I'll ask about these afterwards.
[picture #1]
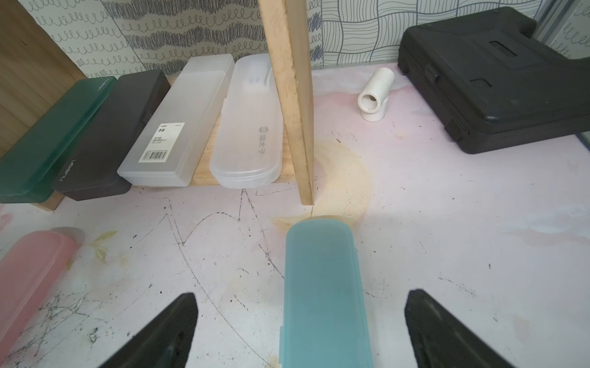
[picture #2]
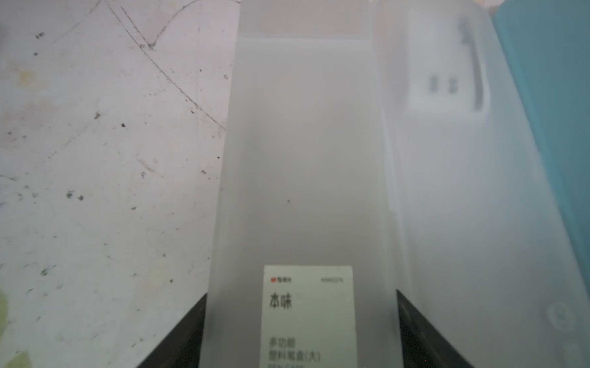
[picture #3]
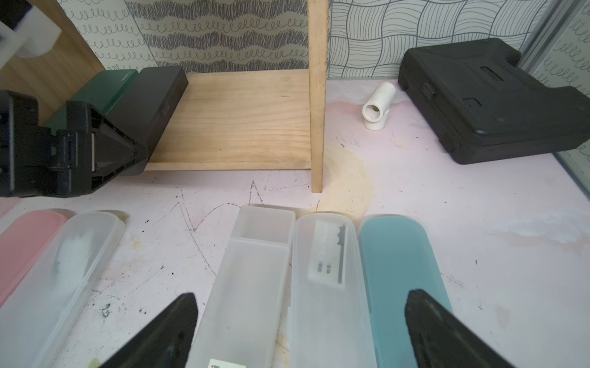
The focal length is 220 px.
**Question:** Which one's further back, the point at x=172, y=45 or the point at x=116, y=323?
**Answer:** point at x=172, y=45

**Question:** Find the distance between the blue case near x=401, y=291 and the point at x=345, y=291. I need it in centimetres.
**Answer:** 5.7

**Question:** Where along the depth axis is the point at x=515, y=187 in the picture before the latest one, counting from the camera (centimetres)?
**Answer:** 10.1

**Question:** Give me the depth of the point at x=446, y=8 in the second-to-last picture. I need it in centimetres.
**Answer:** 12.8

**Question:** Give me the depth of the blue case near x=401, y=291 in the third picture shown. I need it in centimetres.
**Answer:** 22.7

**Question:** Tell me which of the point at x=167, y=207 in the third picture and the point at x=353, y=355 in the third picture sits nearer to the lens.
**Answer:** point at x=353, y=355 in the third picture

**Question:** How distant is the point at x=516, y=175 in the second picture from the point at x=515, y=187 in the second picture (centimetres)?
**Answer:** 0.6

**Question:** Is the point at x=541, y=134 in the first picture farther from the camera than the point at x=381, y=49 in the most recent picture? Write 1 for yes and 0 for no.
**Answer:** 0

